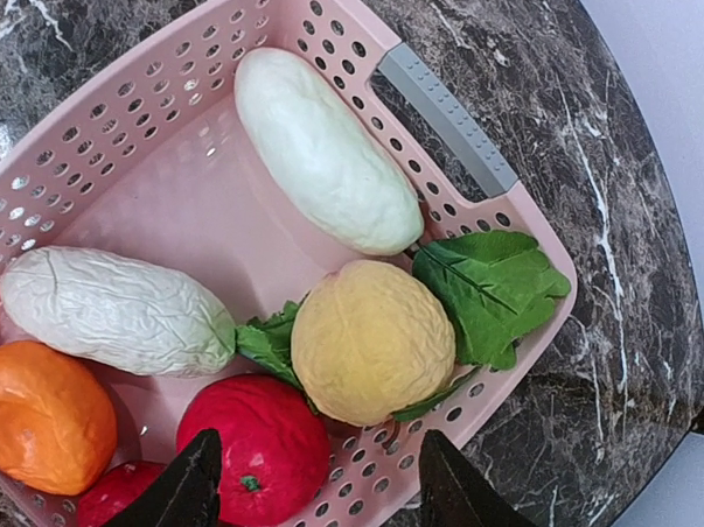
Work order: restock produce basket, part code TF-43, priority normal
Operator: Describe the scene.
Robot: A pink perforated basket holding artificial-looking fruit and vegetables sits on a dark, marble-patterned surface. Inside are two long whitish items, rounded yellow, orange and red ones, and some green leaves. Two black gripper fingers reach in from the bottom edge.
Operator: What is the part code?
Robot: The part code is TF-43.
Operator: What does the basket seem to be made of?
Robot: Plastic
Operator: Shift the hand to face the grey handle located at (447, 117): how much over and up or down?
Robot: Move 53 mm right and 69 mm up.
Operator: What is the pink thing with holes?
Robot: It is a basket.
Operator: I'm aiming for the yellow ball located at (371, 342): left or right from here?
Robot: From what I can see, right.
